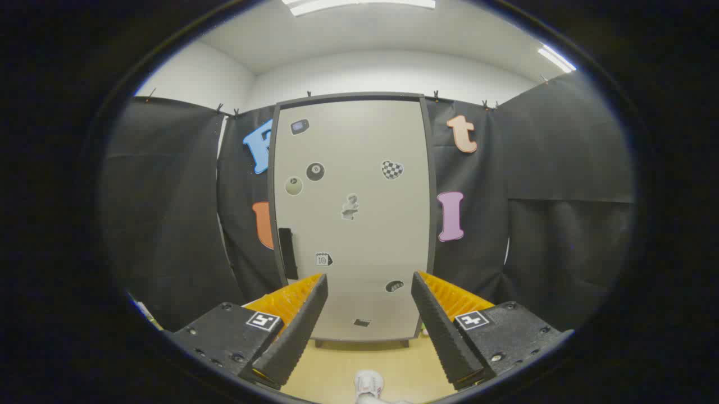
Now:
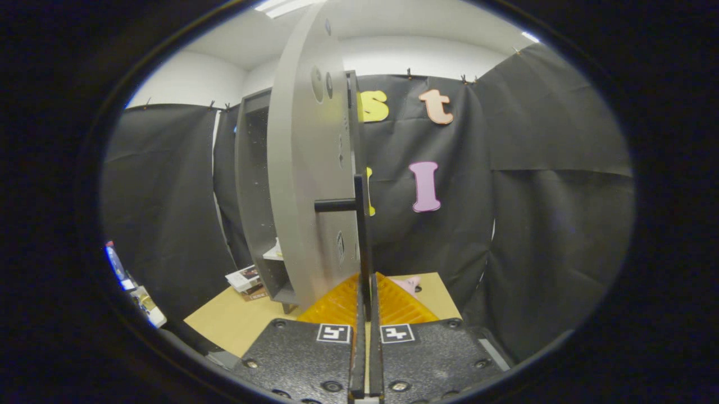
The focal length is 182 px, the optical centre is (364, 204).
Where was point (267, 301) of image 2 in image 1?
hidden
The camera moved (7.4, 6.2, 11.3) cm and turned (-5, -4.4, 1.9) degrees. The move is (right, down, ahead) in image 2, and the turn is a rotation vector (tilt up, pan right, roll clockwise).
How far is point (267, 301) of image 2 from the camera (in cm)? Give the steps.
In image 1: hidden, so can't triangulate
Estimated depth: about 65.7 cm
